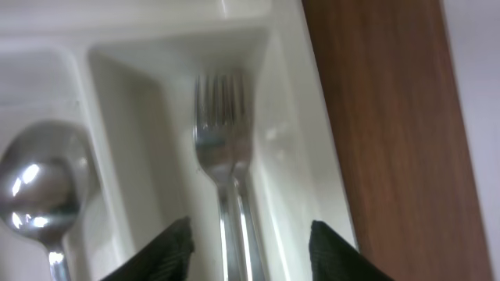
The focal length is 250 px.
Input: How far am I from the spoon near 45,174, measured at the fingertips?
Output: About 0.131 m from the spoon near 45,174.
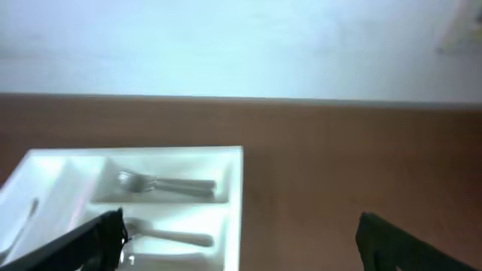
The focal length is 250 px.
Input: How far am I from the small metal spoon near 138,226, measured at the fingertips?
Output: About 0.392 m from the small metal spoon near 138,226.
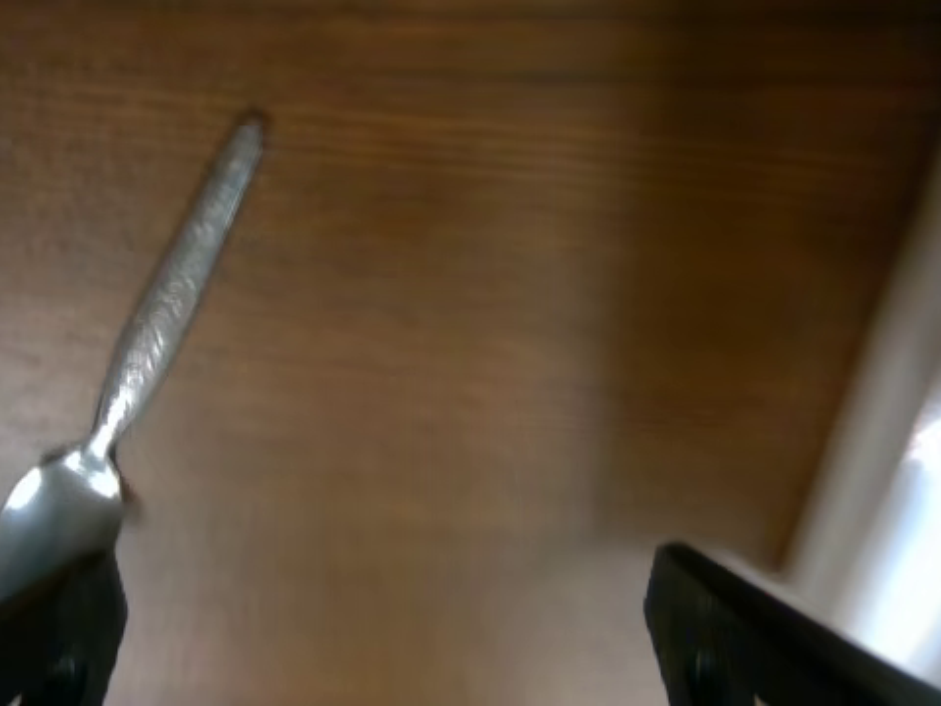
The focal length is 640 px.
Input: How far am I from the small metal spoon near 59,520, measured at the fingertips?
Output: About 0.103 m from the small metal spoon near 59,520.
